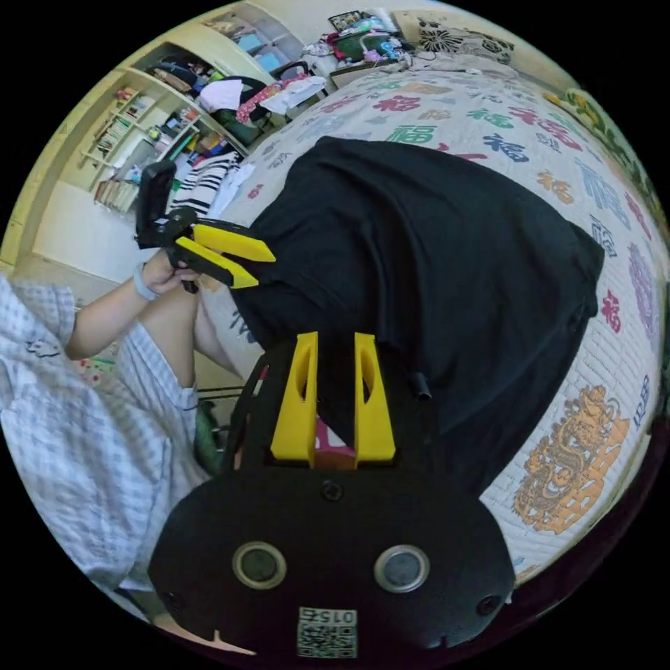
Depth-wise, which is further back, the spot at x=236, y=479 or the spot at x=402, y=425?
[A] the spot at x=402, y=425
[B] the spot at x=236, y=479
A
From the camera, how far is the spot at x=301, y=477?
[A] 1.6 cm
[B] 2.7 cm
[C] 4.7 cm
C
How far away does the spot at x=290, y=498 sit from the point where this was shot?
[A] 4.2 cm
[B] 2.1 cm
A
